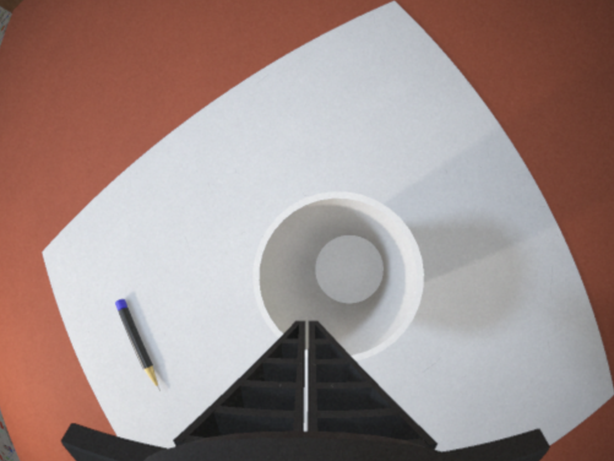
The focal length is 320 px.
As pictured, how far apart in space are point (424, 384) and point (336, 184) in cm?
16.4

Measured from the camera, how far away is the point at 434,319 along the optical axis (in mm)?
215

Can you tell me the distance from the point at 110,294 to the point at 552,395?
0.407 m

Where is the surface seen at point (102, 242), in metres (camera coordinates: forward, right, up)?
(0.278, -0.203, -0.011)

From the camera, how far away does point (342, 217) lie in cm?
17.8

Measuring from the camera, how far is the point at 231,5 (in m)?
0.273

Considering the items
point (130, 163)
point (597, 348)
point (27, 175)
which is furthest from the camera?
point (27, 175)

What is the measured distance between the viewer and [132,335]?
0.252m

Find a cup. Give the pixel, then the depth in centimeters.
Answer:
(340, 271), 22.7 centimeters

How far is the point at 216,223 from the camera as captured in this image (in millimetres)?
253

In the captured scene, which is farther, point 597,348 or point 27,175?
point 27,175

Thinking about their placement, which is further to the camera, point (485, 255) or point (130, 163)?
point (130, 163)

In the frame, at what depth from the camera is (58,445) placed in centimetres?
28.9

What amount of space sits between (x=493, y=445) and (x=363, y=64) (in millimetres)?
262

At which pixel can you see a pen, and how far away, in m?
(136,340), 0.252 m

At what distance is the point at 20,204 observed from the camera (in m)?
0.322

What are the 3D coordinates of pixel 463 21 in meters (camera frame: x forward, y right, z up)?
(0.226, 0.141, 0.188)

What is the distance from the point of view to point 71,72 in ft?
1.046

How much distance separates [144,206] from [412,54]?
0.879 ft
